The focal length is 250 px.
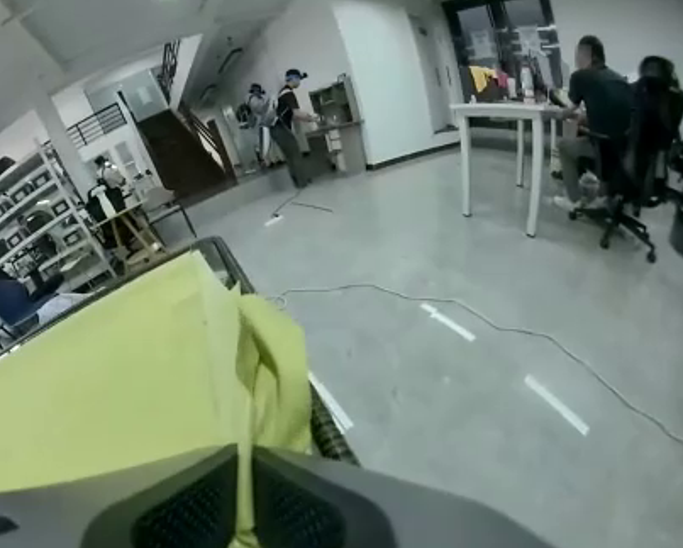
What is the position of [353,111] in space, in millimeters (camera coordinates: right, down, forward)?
(270, -2182, 3393)

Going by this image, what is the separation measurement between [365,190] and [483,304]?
206.2cm

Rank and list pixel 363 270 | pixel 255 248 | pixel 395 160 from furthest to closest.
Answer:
pixel 395 160 → pixel 255 248 → pixel 363 270

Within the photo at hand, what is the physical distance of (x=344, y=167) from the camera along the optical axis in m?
3.63

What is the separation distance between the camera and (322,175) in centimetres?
411.0

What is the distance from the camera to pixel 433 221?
1960mm

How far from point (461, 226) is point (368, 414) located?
1504 mm

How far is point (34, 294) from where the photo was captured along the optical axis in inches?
50.76

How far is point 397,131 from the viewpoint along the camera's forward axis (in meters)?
3.79

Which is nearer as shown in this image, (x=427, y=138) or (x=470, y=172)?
(x=470, y=172)

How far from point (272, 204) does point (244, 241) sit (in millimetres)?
1107

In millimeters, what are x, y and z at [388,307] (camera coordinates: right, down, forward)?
(220, 150, 1210)

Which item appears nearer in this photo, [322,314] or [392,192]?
[322,314]

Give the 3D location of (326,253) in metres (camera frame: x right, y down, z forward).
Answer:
(-0.098, -0.138, 1.761)

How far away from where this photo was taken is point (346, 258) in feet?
5.44

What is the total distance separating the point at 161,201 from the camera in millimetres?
2481

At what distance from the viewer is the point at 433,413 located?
2.495 ft

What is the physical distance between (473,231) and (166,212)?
9.919 feet

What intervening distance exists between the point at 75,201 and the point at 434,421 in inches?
160.33

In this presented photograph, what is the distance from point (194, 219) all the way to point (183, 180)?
2.43m

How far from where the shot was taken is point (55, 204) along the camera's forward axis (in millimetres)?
1773

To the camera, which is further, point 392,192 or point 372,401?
point 392,192

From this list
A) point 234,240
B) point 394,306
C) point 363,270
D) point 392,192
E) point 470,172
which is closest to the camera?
point 394,306
